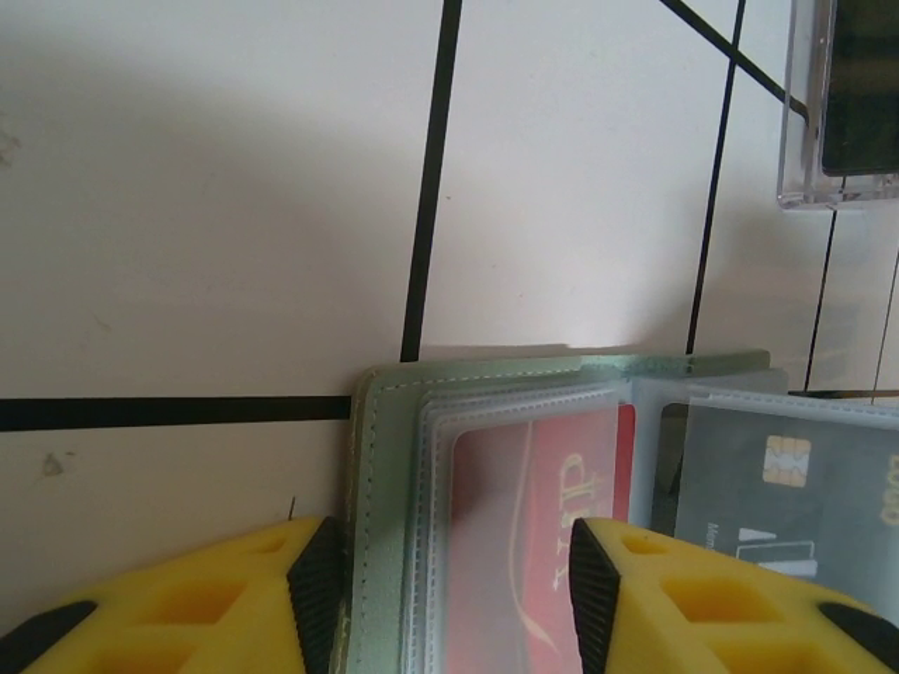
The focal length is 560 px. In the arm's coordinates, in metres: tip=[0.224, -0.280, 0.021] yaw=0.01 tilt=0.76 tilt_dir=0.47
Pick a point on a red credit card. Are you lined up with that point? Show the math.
Red credit card: pixel (540, 520)
Where the gripper would land, going straight down: (432, 528)
Error right in the image ≈ 0.026 m
Error up in the image ≈ -0.005 m
Image right, in the arm's axes = (cos(yaw), sin(yaw)) = (cos(0.01), sin(0.01)) = (1.000, 0.010)
Image up, in the arm's axes = (-sin(yaw), cos(yaw)) = (-0.010, 1.000)
Move = error right × image right + error up × image up = 0.026 × (1.000, 0.010) + (-0.005) × (-0.010, 1.000) = (0.026, -0.005) m
Goal = tip + move = (0.224, -0.280) + (0.026, -0.005) = (0.250, -0.285) m
Distance to move = √(0.026² + (-0.005)²) = 0.026 m
Lined up (within 0.02 m)? 0.026 ≥ 0.02, so no
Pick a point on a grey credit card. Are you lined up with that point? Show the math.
Grey credit card: pixel (787, 506)
Where the gripper would land, going straight down: (432, 528)
Error right in the image ≈ 0.066 m
Error up in the image ≈ -0.003 m
Image right, in the arm's axes = (cos(yaw), sin(yaw)) = (cos(0.01), sin(0.01)) = (1.000, 0.010)
Image up, in the arm's axes = (-sin(yaw), cos(yaw)) = (-0.010, 1.000)
Move = error right × image right + error up × image up = 0.066 × (1.000, 0.010) + (-0.003) × (-0.010, 1.000) = (0.066, -0.002) m
Goal = tip + move = (0.224, -0.280) + (0.066, -0.002) = (0.290, -0.282) m
Distance to move = √(0.066² + (-0.002)²) = 0.066 m
Lined up (within 0.02 m)? 0.066 ≥ 0.02, so no
